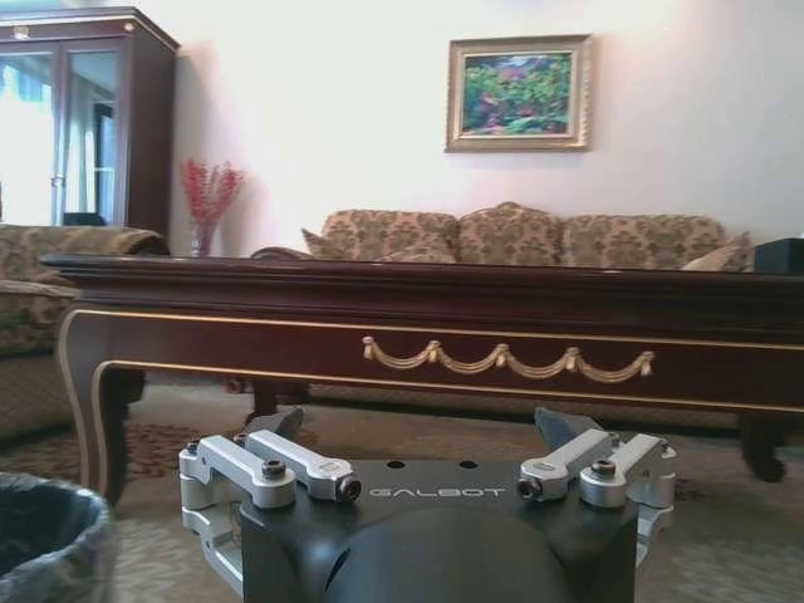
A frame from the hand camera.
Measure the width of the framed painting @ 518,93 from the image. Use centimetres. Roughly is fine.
The framed painting @ 518,93 measures 80 cm across.

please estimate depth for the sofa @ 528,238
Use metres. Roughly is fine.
The estimated depth of the sofa @ 528,238 from the camera is 2.52 m.

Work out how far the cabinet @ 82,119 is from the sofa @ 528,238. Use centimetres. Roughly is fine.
The actual distance between the cabinet @ 82,119 and the sofa @ 528,238 is close to 271 cm.

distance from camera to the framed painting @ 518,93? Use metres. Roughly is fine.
In camera coordinates, the framed painting @ 518,93 has a depth of 2.82 m.

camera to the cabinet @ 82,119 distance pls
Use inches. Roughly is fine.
The z-distance from the camera to the cabinet @ 82,119 is 116 in.

